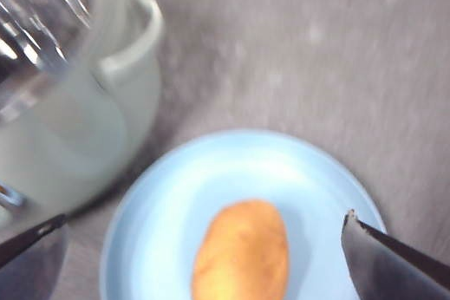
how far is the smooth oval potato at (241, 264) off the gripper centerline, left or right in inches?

right: 0.8

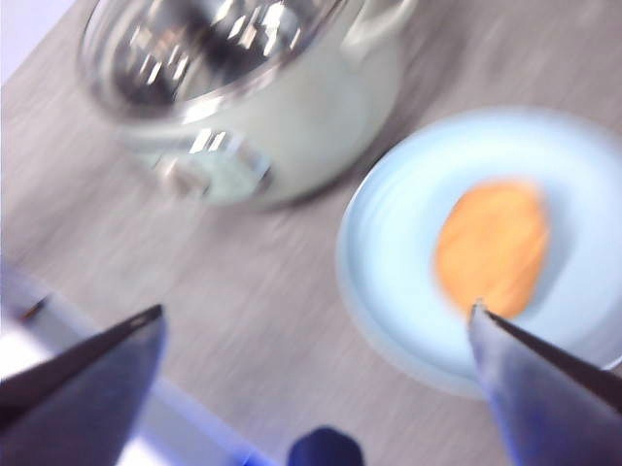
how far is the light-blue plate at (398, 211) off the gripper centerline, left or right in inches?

right: 2.5

